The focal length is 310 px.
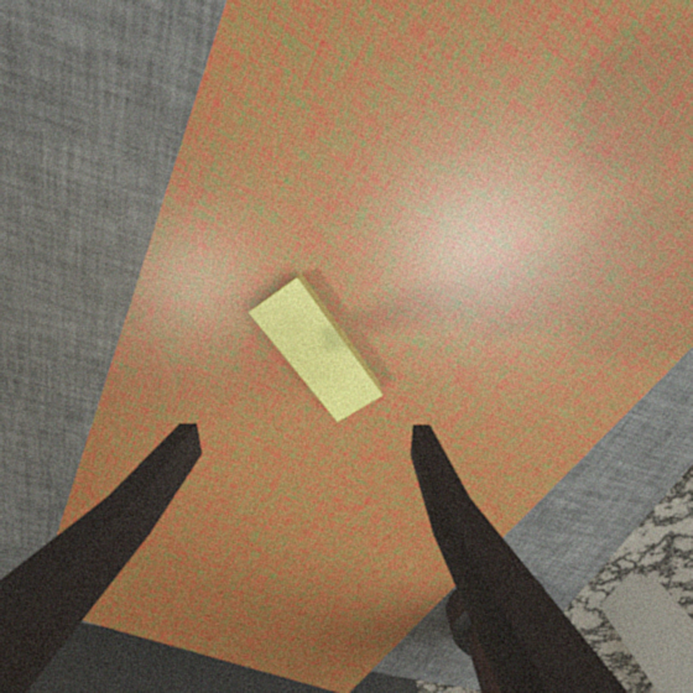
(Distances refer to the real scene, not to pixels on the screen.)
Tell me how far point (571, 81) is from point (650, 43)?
3.5cm

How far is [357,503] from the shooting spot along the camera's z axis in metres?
0.236

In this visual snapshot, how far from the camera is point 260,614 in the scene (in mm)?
281

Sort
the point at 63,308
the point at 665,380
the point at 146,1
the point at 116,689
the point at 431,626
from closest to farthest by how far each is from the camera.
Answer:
the point at 146,1 → the point at 63,308 → the point at 665,380 → the point at 431,626 → the point at 116,689

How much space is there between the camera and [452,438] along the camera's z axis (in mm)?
217

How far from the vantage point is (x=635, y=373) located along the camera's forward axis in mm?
201

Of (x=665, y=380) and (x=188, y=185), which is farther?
(x=665, y=380)

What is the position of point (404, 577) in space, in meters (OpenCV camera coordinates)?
(0.049, 0.196, 0.266)

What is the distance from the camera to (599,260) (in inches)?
6.91

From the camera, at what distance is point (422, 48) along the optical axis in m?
0.142

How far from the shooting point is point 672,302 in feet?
0.606

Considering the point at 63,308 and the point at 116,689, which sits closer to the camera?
the point at 63,308

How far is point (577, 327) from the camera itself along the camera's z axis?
0.189 metres

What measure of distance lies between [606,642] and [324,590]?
2.564 metres

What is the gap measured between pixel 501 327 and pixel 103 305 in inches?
9.23

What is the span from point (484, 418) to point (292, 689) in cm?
49.6

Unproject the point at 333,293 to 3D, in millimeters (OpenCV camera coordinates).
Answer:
(-7, -30, 180)

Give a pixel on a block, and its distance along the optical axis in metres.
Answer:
(317, 348), 0.173 metres
